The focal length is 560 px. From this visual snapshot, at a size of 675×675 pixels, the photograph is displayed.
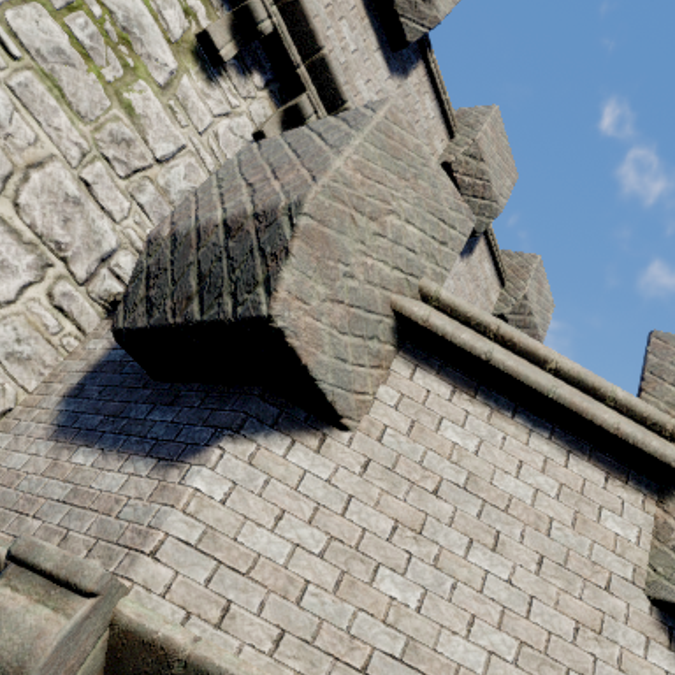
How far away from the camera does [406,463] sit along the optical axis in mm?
3057

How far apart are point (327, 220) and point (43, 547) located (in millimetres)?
1996

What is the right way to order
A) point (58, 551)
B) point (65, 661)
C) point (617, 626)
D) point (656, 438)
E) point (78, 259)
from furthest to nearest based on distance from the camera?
point (78, 259), point (656, 438), point (617, 626), point (58, 551), point (65, 661)

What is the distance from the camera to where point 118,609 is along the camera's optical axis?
233cm

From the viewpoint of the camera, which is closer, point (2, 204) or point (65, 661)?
point (65, 661)

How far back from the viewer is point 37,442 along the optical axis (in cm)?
373

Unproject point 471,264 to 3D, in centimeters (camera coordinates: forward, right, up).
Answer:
(975, 235, 123)

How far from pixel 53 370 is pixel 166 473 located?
84.8 inches

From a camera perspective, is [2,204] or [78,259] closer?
[2,204]

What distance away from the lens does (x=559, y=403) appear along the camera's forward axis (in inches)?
131

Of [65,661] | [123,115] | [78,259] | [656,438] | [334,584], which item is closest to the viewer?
[65,661]

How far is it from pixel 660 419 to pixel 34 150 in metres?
4.93

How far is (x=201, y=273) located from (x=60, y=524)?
59.2 inches

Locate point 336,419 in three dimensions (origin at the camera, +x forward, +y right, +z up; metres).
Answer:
(3.02, 0.00, -0.45)

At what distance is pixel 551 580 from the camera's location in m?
2.86

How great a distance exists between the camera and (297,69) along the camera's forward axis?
657 cm

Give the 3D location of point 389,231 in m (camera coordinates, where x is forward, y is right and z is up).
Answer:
(3.45, 0.32, 0.63)

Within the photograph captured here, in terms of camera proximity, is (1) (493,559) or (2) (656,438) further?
(2) (656,438)

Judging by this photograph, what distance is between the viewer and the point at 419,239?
3731mm

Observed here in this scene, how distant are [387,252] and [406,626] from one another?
6.81 ft

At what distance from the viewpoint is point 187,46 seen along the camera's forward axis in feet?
18.9

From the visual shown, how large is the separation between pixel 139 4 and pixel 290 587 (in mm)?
5194

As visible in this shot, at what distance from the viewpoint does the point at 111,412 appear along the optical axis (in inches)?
142
